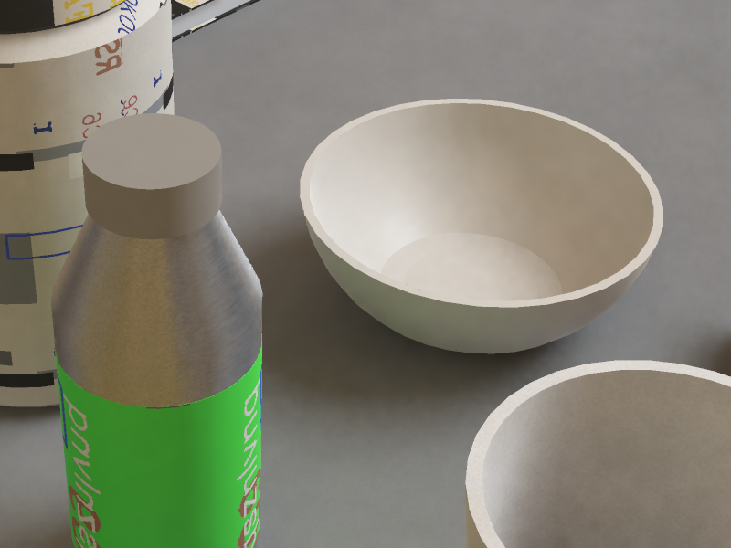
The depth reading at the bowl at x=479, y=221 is 542 mm.
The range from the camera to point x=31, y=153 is 409 mm.
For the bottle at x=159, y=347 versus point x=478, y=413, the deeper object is point x=478, y=413.
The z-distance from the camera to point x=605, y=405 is 323 mm.
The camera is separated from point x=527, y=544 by 334 mm.
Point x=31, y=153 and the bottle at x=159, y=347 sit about 87 mm from each other.
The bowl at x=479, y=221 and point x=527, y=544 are 222 mm apart.
